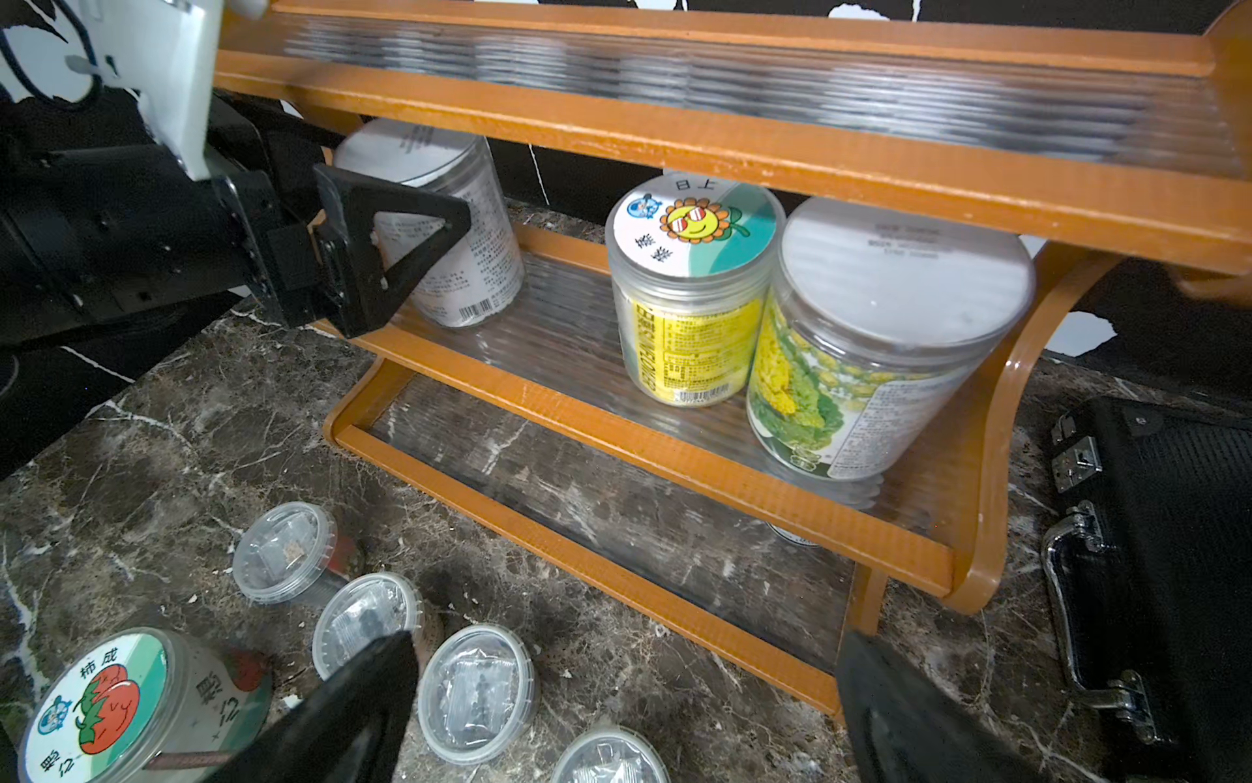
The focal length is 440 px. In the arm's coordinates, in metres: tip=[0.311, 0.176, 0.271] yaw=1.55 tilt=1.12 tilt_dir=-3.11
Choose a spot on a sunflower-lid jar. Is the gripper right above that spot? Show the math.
Sunflower-lid jar: at (690, 285)
Going straight down, the gripper lands at: (663, 727)
Error right in the picture ≈ 0.026 m
Error up in the picture ≈ 0.131 m
Picture right, in the arm's axes = (cos(yaw), sin(yaw)) = (cos(1.55), sin(1.55)) = (0.021, 1.000)
Picture up, in the arm's axes = (-sin(yaw), cos(yaw)) = (-1.000, 0.021)
Move = error right × picture right + error up × picture up = 0.026 × (0.021, 1.000) + 0.131 × (-1.000, 0.021) = (-0.130, 0.029) m
Goal = tip + move = (0.311, 0.176) + (-0.130, 0.029) = (0.181, 0.205) m
Length of the move = √((-0.130)² + 0.029²) = 0.133 m
Lined up (within 0.02 m)? 0.133 ≥ 0.02, so no
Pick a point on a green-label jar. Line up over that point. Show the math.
Green-label jar: at (881, 352)
Going straight down, the gripper lands at: (663, 727)
Error right in the picture ≈ 0.086 m
Error up in the picture ≈ 0.085 m
Picture right, in the arm's axes = (cos(yaw), sin(yaw)) = (cos(1.55), sin(1.55)) = (0.021, 1.000)
Picture up, in the arm's axes = (-sin(yaw), cos(yaw)) = (-1.000, 0.021)
Move = error right × picture right + error up × picture up = 0.086 × (0.021, 1.000) + 0.085 × (-1.000, 0.021) = (-0.083, 0.088) m
Goal = tip + move = (0.311, 0.176) + (-0.083, 0.088) = (0.228, 0.264) m
Length of the move = √((-0.083)² + 0.088²) = 0.121 m
Lined up to begin with (within 0.02 m)? 0.121 ≥ 0.02, so no
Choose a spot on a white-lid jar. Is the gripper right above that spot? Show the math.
White-lid jar: at (480, 245)
Going straight down, the gripper lands at: (663, 727)
Error right in the picture ≈ -0.097 m
Error up in the picture ≈ 0.224 m
Picture right, in the arm's axes = (cos(yaw), sin(yaw)) = (cos(1.55), sin(1.55)) = (0.021, 1.000)
Picture up, in the arm's axes = (-sin(yaw), cos(yaw)) = (-1.000, 0.021)
Move = error right × picture right + error up × picture up = -0.097 × (0.021, 1.000) + 0.224 × (-1.000, 0.021) = (-0.226, -0.092) m
Goal = tip + move = (0.311, 0.176) + (-0.226, -0.092) = (0.085, 0.084) m
Length of the move = √((-0.226)² + (-0.092)²) = 0.244 m
Lined up (within 0.02 m)? 0.244 ≥ 0.02, so no
